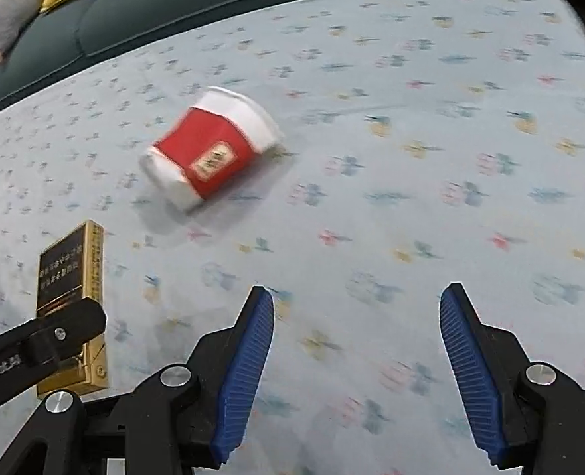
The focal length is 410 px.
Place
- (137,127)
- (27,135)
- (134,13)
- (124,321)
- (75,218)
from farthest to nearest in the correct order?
(134,13) > (27,135) > (137,127) > (75,218) > (124,321)

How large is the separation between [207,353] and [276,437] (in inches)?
5.01

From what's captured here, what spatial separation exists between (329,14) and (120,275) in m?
0.302

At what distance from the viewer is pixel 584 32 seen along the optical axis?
246 mm

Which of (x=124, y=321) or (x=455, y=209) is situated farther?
(x=124, y=321)

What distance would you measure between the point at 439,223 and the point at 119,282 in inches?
8.85

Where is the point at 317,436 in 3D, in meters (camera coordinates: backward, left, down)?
(-0.188, -0.009, 0.100)

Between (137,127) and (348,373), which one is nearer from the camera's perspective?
(348,373)

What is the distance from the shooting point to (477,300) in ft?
0.623

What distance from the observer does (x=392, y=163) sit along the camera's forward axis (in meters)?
0.248

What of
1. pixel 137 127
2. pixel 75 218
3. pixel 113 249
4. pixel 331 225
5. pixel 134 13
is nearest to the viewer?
pixel 331 225

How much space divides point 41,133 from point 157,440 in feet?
1.780

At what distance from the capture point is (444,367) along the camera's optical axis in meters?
0.182

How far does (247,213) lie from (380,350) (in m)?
0.126

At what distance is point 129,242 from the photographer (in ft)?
0.990

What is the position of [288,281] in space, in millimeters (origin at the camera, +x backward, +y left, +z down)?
(-236, 3, 25)

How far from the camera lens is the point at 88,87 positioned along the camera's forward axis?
481 mm

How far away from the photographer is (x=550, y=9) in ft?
0.872

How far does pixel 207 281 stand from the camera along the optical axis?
10.11 inches

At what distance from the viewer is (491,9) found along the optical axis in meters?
0.289

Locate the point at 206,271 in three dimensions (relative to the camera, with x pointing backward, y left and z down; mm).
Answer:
(-261, 56, 22)

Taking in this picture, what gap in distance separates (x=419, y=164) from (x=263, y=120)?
10.6 centimetres

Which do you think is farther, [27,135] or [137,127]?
[27,135]
